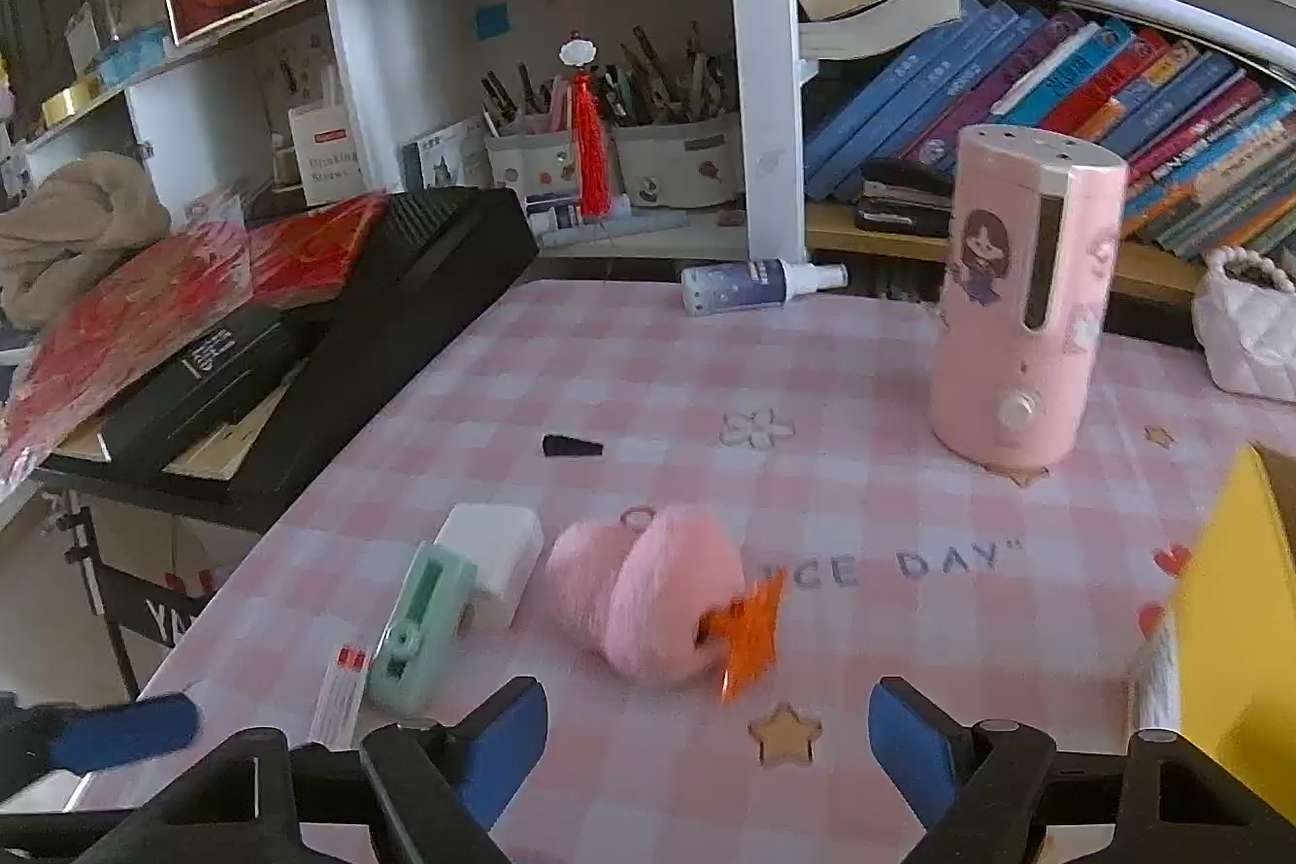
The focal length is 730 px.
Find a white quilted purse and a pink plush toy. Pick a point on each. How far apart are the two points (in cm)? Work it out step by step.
White quilted purse: at (1272, 344), depth ≈ 36.6 cm
Pink plush toy: at (630, 589), depth ≈ 24.6 cm
Gap across the image ≈ 43.1 cm
Depth gap = 36.6 - 24.6 = 12.0 cm
Total distance = √(gap across the image² + depth gap²) = √(43.1² + 12.0²) = 44.7 cm
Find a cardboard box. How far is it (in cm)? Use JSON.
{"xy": [322, 129], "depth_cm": 62.3}
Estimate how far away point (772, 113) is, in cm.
44.1
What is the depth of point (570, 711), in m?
0.265
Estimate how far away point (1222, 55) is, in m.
0.365
